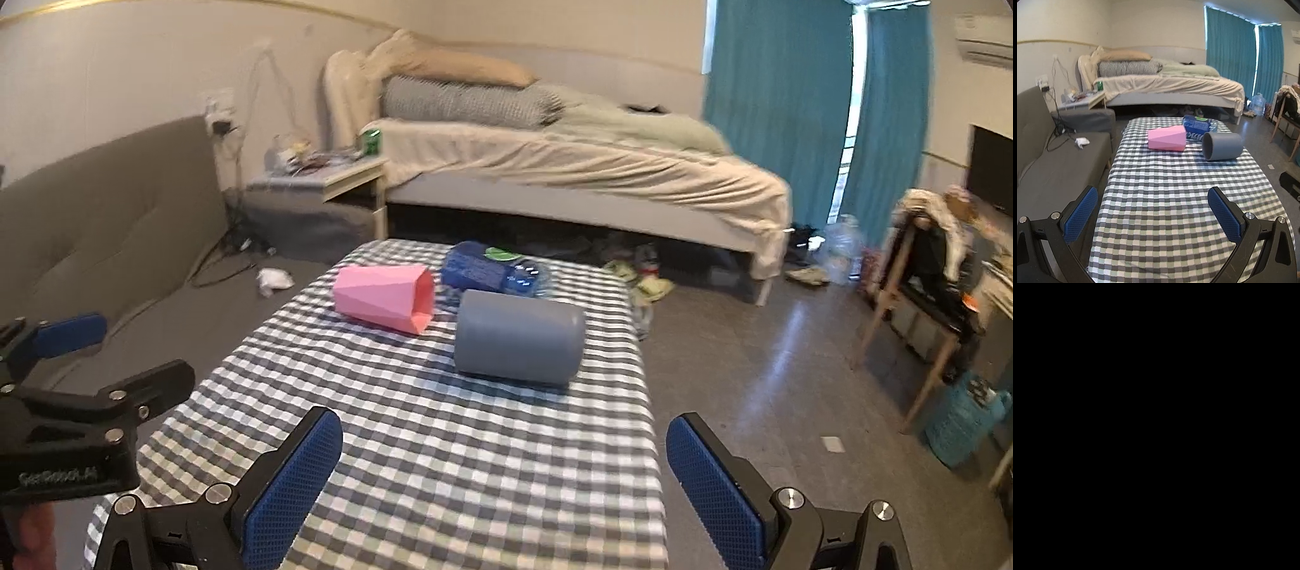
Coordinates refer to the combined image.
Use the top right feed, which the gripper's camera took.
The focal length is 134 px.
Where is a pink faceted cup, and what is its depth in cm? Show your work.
Pixel: (1167, 139)
Edge pixels: (1147, 138), (1186, 138)
Size in the image = 1186 - 1147 = 39 px
Physical size ≈ 9.6 cm
Depth = focal length * physical size / size in the image = 134 * 9.6 / 39 = 33.0 cm
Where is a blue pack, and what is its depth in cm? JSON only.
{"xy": [1195, 126], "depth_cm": 37.1}
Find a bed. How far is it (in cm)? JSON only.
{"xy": [1168, 87], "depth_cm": 143.7}
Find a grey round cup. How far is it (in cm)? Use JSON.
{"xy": [1222, 146], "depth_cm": 28.3}
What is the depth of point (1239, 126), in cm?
163.3
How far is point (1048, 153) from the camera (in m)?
0.686
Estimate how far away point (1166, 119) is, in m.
0.534
